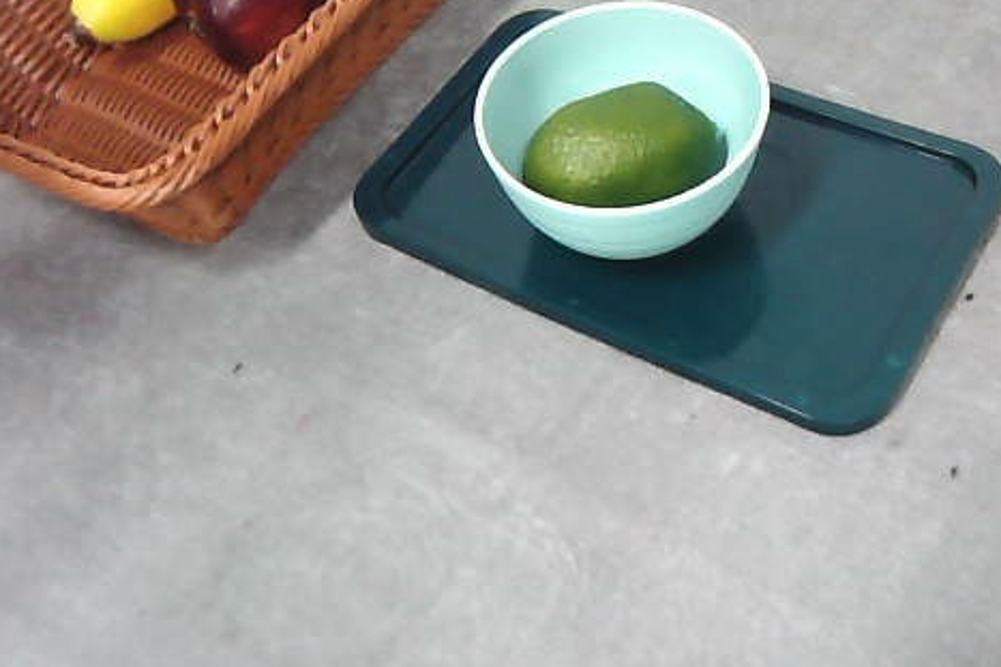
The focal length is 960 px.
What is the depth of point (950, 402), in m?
0.387
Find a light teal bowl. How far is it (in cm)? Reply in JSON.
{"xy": [620, 224], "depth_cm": 37.6}
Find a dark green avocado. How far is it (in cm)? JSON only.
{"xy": [624, 144], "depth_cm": 39.2}
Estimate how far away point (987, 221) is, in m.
0.419
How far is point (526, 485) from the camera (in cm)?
38.3
